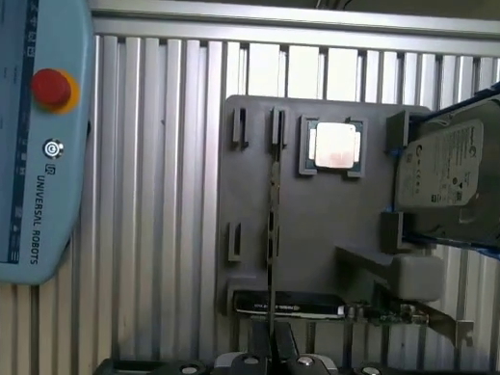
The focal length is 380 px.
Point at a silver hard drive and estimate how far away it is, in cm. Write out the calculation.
Position in the image: (454, 178)
Opposite edges: (462, 245), (470, 104)
Apparent size = sqrt((470 - 462)**2 + (245 - 104)**2) = 141 px
Real size ~ 10.1 cm
Depth = focal length * real size / apparent size = 380 * 10.1 / 141 = 27.2 cm
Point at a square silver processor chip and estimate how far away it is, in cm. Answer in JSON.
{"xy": [333, 146], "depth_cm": 36.1}
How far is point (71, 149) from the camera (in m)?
0.331
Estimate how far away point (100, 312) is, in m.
0.379
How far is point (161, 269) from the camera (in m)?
0.380
